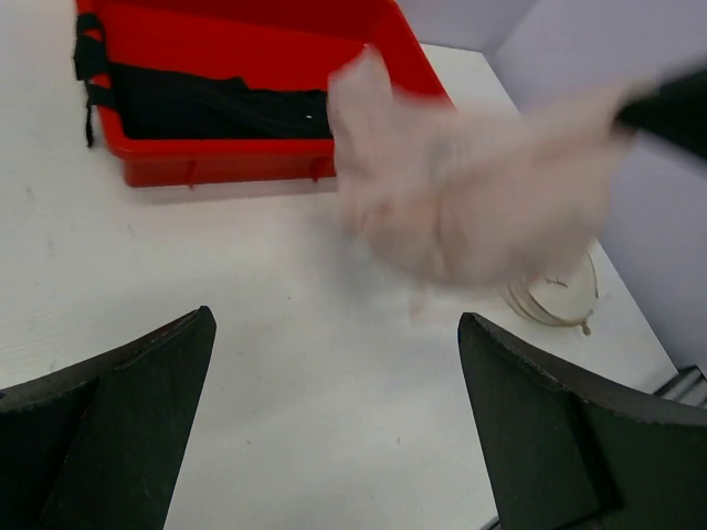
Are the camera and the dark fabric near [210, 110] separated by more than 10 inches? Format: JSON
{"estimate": true}
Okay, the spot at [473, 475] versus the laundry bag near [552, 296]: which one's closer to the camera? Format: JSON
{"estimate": "spot at [473, 475]"}
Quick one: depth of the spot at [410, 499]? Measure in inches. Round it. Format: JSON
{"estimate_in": 16}
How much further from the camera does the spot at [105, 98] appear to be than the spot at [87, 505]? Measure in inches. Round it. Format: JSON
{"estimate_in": 11}
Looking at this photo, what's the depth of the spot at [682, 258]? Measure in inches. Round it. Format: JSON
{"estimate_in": 28}
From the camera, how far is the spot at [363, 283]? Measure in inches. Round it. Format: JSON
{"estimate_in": 19}
